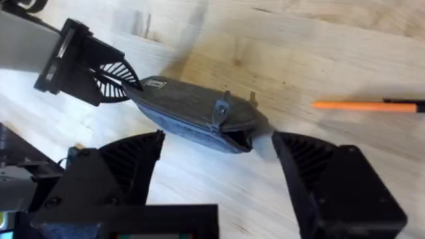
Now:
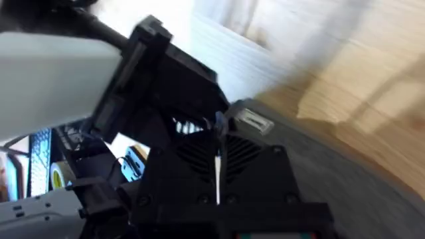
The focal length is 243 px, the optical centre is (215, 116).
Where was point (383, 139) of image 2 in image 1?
[226, 77]
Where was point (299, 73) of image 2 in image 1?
[180, 53]
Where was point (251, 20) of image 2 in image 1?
[148, 28]
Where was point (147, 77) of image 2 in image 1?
[76, 46]
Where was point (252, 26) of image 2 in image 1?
[149, 31]
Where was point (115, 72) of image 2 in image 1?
[56, 42]
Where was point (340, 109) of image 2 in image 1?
[204, 67]
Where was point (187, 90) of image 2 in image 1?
[103, 56]
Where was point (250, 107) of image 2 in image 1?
[154, 79]
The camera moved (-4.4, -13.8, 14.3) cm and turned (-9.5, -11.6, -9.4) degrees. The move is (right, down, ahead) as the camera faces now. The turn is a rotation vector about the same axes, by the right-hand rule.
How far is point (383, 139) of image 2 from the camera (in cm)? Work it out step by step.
In image 1: (226, 77)
Lens distortion: small
Corrected for the turn = (226, 77) rotated by (9.5, 11.6, 9.4) degrees = (288, 39)
Disparity in y = 39 - 139 = -100 px
Pixels from centre = 39 - 116 = -77 px
Depth = (focal length * move down - pixels from centre * move ahead) / disparity = (243 * (-13.8) - (-77) * 14.3) / (-100) = (-3353.4 - (-1101.1)) / (-100) = -2252.3 / (-100) = 22.5 cm
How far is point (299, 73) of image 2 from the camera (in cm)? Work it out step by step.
In image 1: (180, 53)
Lens distortion: small
Corrected for the turn = (180, 53) rotated by (9.5, 11.6, 9.4) degrees = (244, 7)
Disparity in y = 7 - 73 = -66 px
Pixels from centre = 7 - 116 = -109 px
Depth = (focal length * move down - pixels from centre * move ahead) / disparity = (243 * (-13.8) - (-109) * 14.3) / (-66) = (-3353.4 - (-1558.7)) / (-66) = -1794.7 / (-66) = 27.2 cm
